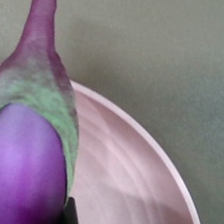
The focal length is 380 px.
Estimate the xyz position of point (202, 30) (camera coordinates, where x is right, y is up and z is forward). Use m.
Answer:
(0.044, 0.041, 0.196)

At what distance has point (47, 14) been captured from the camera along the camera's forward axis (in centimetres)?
13.5

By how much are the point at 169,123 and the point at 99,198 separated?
0.052 m

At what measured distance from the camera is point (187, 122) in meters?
0.201

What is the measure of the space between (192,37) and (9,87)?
0.109 metres

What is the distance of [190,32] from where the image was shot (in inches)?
7.68

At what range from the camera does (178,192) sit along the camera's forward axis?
178mm

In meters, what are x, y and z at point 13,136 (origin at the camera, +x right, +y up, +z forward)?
(-0.031, -0.008, 0.116)

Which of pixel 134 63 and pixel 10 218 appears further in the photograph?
pixel 134 63

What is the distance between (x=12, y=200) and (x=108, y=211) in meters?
0.086

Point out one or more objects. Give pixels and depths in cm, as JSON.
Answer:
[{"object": "purple eggplant", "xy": [21, 165], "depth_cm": 11.5}, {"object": "pink plate", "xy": [137, 183], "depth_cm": 19.0}]

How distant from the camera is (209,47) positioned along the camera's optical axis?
0.647 feet

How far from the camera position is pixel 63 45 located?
18.8 cm

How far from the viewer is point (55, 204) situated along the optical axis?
126mm

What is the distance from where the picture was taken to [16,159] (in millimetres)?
115

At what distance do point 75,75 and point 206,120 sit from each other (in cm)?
7.0

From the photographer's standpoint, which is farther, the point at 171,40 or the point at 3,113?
the point at 171,40
